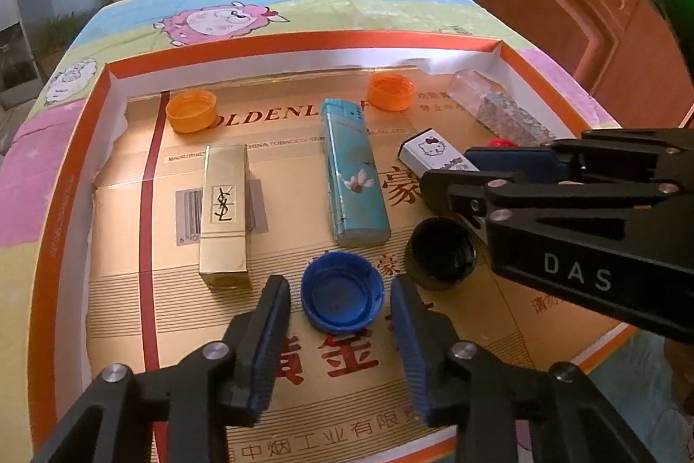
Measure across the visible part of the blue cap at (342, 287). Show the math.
Real size: about 3.1 cm
Endpoints: (342, 251), (342, 335)
Size in pixels = 335 - 251 = 84 px
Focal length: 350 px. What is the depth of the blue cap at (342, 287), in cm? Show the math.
Depth = focal length * real size / size in pixels = 350 * 3.1 / 84 = 12.9 cm
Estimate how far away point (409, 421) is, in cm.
10.4
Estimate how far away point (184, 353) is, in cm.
10.9
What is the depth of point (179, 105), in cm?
18.1
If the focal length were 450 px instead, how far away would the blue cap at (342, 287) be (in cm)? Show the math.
Depth = focal length * real size / size in pixels = 450 * 3.1 / 84 = 16.6 cm
